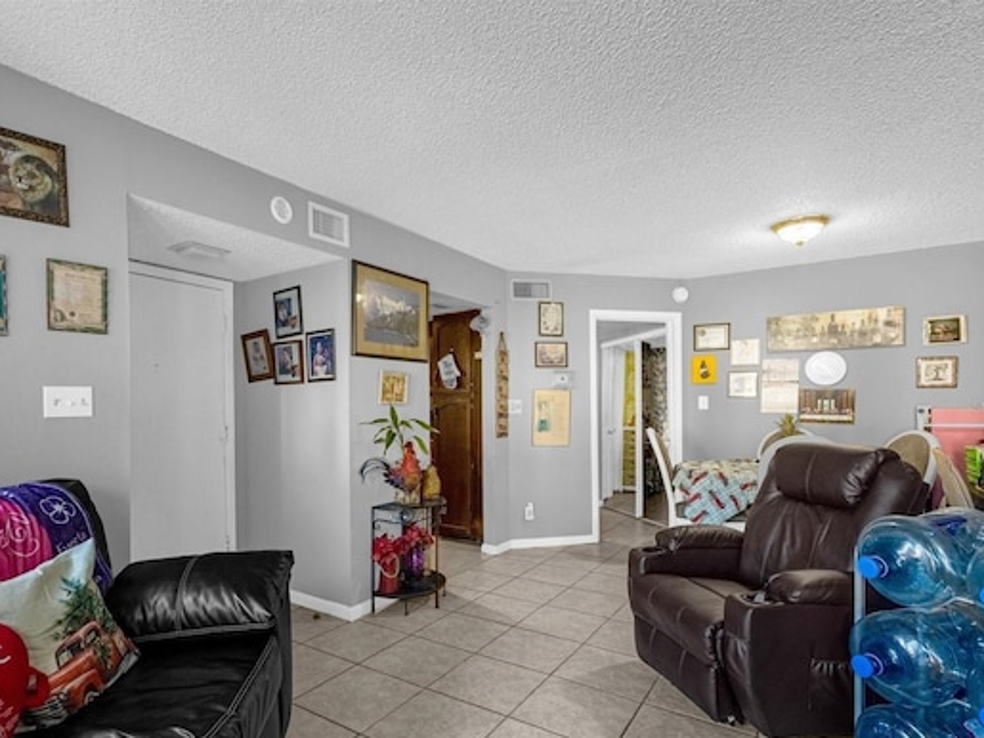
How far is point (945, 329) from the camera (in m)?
4.203
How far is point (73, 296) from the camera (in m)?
2.164
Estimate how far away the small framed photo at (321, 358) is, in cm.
341.8
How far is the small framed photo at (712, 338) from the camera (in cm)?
514.1
